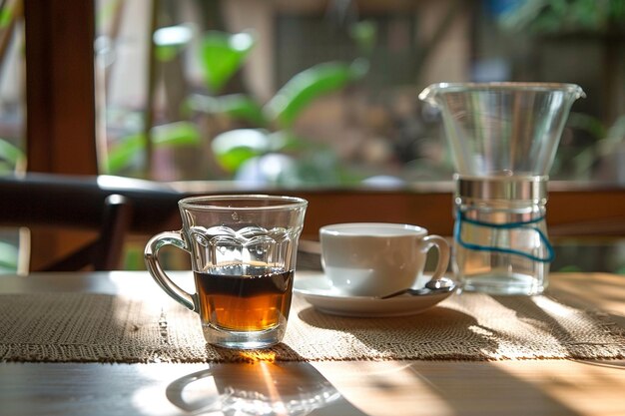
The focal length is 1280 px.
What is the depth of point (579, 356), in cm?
90.1
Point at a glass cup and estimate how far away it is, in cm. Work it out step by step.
Pixel: (237, 264)
Endpoints: (233, 197), (239, 346)
Apparent size = sqrt((239 - 233)^2 + (346 - 197)^2) = 149 px
True size: about 10.7 cm
Distance = focal length * true size / apparent size = 1280 * 10.7 / 149 = 91.9 cm
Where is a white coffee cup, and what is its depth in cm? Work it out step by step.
Pixel: (378, 257)
Endpoints: (321, 257), (448, 256)
Apparent size = sqrt((448 - 321)^2 + (257 - 256)^2) = 127 px
True size: about 10.3 cm
Distance = focal length * true size / apparent size = 1280 * 10.3 / 127 = 103.8 cm
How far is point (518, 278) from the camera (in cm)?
113.8
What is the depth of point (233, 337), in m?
0.904
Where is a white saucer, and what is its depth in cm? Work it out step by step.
Pixel: (359, 304)
Endpoints: (294, 290), (447, 296)
Apparent size = sqrt((447 - 294)^2 + (296 - 290)^2) = 153 px
True size: about 12.1 cm
Distance = focal length * true size / apparent size = 1280 * 12.1 / 153 = 101.2 cm
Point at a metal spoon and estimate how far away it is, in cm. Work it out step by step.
Pixel: (426, 289)
Endpoints: (378, 297), (454, 283)
Apparent size = sqrt((454 - 378)^2 + (297 - 283)^2) = 77 px
True size: about 6.3 cm
Distance = focal length * true size / apparent size = 1280 * 6.3 / 77 = 104.7 cm
